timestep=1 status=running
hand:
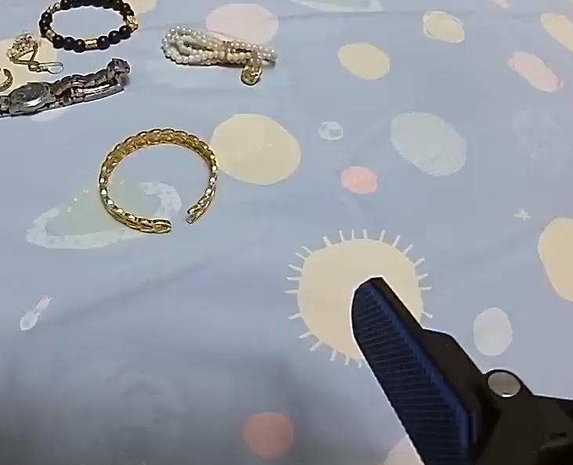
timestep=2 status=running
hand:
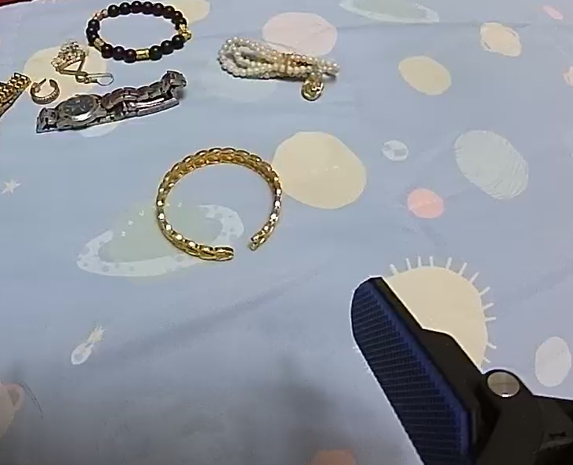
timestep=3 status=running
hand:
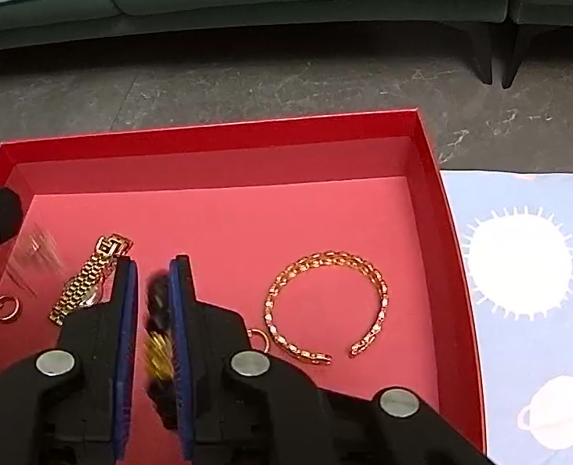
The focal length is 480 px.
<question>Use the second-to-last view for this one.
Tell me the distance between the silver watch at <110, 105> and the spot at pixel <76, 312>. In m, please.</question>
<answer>About 0.116 metres.</answer>
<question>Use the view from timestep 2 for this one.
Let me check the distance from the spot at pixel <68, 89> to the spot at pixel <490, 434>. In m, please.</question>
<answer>About 0.264 metres.</answer>
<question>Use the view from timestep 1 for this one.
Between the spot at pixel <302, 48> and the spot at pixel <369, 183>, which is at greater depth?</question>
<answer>The spot at pixel <302, 48>.</answer>
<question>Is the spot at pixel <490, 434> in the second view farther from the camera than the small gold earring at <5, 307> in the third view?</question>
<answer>No.</answer>
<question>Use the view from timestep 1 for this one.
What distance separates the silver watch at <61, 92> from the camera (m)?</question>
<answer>About 0.241 metres.</answer>
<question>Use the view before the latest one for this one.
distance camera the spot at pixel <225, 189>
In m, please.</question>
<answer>About 0.228 metres.</answer>
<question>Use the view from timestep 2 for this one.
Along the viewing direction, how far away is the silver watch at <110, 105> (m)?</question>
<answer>About 0.239 metres.</answer>
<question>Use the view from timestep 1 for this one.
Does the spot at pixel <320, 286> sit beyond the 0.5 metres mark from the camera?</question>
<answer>No.</answer>
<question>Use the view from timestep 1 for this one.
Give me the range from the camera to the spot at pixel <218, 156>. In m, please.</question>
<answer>About 0.242 metres.</answer>
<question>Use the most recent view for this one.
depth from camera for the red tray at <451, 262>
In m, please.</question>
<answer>About 0.194 metres.</answer>
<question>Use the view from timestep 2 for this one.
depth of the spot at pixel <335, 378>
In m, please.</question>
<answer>About 0.191 metres.</answer>
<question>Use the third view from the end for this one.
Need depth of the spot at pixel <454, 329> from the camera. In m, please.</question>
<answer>About 0.218 metres.</answer>
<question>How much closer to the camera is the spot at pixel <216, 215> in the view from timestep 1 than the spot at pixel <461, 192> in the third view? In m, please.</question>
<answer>0.037 metres.</answer>
